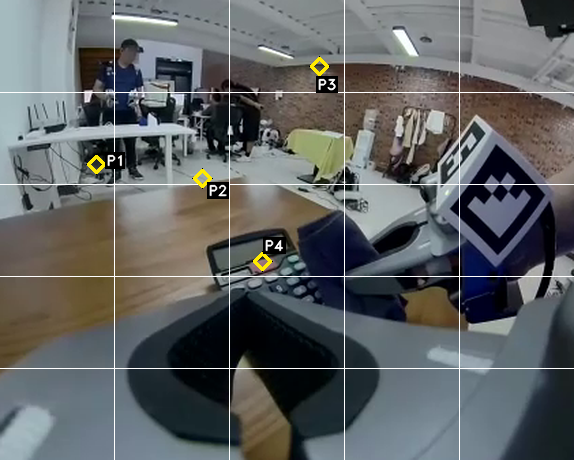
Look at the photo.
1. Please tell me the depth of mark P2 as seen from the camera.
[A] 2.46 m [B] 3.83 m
A
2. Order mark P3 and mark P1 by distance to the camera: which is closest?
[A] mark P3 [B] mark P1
B
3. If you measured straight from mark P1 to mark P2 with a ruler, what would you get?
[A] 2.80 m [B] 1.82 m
B
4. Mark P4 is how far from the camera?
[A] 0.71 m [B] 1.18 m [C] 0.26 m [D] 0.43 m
C
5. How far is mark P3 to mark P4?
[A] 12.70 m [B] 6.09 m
B
